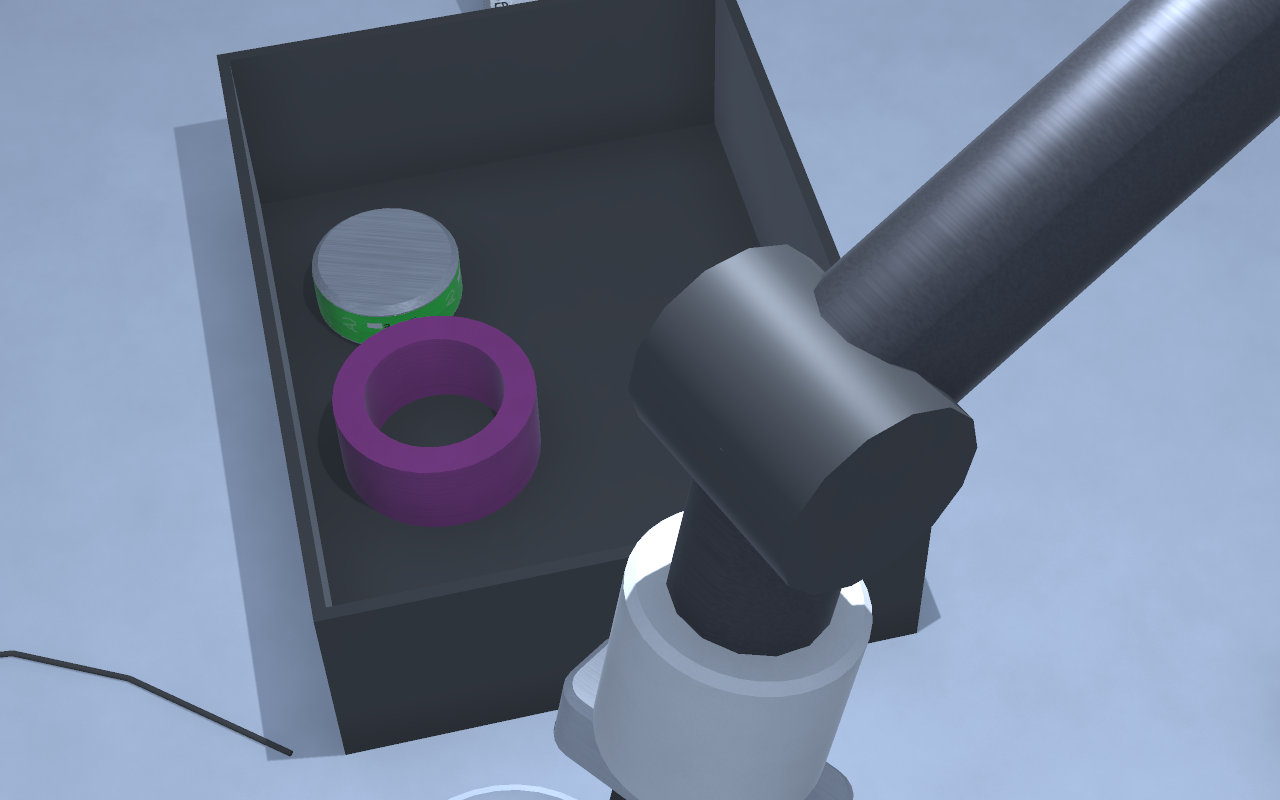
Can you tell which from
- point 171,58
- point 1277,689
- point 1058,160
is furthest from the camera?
point 171,58

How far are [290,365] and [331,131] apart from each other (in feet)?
0.494

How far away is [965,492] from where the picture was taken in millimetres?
1209

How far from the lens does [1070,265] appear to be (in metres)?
0.574

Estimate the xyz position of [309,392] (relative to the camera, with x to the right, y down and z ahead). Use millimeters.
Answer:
(-188, -4, 1260)

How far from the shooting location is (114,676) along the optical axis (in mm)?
1142

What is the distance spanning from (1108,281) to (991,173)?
0.755m

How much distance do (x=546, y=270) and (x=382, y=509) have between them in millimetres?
198

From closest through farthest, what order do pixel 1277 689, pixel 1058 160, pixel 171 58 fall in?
pixel 1058 160
pixel 1277 689
pixel 171 58

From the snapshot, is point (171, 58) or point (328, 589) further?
point (171, 58)

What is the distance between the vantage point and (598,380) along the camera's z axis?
1261 mm

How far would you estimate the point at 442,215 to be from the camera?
1346mm

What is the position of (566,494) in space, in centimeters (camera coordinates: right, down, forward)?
(-4.0, 5.2, 121.0)

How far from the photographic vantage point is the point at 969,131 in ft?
4.554

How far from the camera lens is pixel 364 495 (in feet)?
3.949

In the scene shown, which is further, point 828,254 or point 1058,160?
point 828,254

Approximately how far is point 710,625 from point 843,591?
0.048 meters

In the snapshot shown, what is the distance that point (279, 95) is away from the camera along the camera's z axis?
1.293 meters

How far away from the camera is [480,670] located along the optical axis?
42.64 inches

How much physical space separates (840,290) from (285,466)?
0.702 m

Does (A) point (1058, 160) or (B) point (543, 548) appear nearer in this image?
(A) point (1058, 160)

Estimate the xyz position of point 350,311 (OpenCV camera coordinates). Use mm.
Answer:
(-164, -50, 1257)

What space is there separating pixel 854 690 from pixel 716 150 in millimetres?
396
